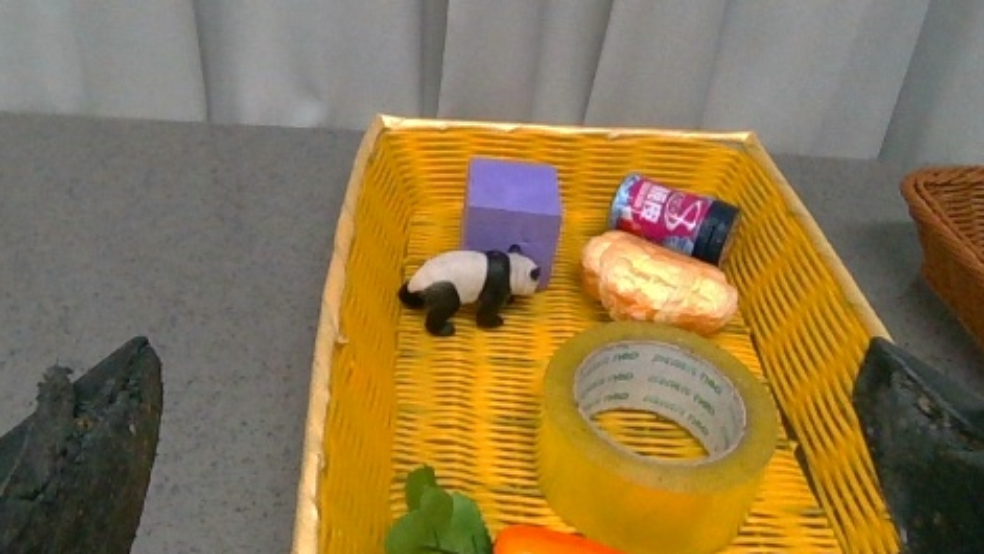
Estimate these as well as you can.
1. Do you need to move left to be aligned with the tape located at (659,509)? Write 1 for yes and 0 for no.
0
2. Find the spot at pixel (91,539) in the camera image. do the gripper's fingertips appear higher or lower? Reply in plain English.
In the camera image, the gripper's fingertips appear higher than the spot at pixel (91,539).
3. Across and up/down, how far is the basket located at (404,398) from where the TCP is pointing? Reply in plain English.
To center the basket located at (404,398) on the tool axis, the gripper moves 2.0 cm left and 25.5 cm down.
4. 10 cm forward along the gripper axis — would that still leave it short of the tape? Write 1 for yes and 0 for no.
1
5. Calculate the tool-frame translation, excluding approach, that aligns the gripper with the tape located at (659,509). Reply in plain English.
To center the tape located at (659,509) on the tool axis, the gripper moves 9.4 cm right and 23.0 cm down.
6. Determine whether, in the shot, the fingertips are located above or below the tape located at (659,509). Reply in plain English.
The fingertips appear above the tape located at (659,509) in the shot.
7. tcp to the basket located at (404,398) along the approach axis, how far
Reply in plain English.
Along the tool axis, the basket located at (404,398) sits beyond the tool tip by 27.2 cm.
